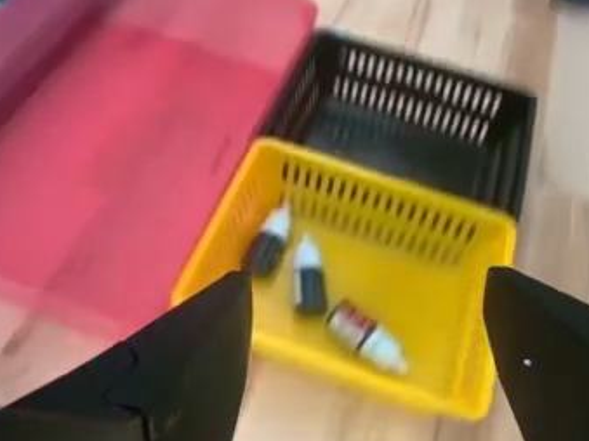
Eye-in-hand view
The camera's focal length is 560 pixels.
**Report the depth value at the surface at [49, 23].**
0.403 meters

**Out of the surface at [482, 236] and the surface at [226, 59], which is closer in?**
the surface at [482, 236]

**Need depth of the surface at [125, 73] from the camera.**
0.423 meters

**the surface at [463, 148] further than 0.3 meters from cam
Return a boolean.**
true

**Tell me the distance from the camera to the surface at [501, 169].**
0.357 meters

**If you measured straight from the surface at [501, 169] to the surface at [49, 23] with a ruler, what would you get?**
0.330 meters

